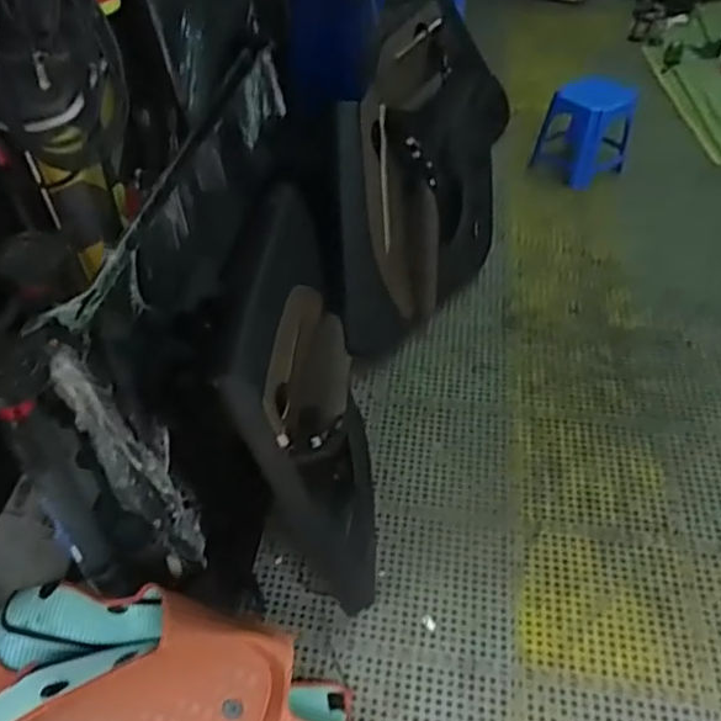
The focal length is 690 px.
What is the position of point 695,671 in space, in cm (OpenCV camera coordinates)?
(74.7, 70.5, 154.8)

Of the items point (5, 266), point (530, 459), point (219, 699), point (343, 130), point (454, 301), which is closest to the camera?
point (5, 266)

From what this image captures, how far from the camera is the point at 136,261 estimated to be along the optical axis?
1.327 meters

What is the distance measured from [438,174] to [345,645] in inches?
66.00

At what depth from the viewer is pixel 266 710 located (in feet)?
4.216

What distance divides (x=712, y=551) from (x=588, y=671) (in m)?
0.501

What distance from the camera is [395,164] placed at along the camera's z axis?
234.5cm

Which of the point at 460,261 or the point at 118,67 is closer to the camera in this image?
the point at 118,67

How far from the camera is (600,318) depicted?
251.5 centimetres

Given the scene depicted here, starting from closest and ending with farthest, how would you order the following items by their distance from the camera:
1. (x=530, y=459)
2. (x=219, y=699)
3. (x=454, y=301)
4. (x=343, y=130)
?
1. (x=219, y=699)
2. (x=530, y=459)
3. (x=343, y=130)
4. (x=454, y=301)

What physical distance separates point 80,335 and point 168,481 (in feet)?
1.350

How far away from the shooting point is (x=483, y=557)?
176.7 centimetres

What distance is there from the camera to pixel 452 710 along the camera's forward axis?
1464 millimetres

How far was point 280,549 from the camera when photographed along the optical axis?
1706 mm

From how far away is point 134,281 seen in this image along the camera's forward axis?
132.5 centimetres

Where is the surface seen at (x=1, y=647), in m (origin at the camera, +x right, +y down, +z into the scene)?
(-0.711, 0.568, 1.242)

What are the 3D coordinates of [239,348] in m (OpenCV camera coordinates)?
(-0.233, -0.018, 1.289)

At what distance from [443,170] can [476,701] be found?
5.880 ft

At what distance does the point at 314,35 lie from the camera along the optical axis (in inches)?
85.07

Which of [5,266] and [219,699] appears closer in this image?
[5,266]

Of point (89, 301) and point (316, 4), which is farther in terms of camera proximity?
point (316, 4)

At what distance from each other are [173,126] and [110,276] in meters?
0.666

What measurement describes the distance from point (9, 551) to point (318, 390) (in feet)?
3.017
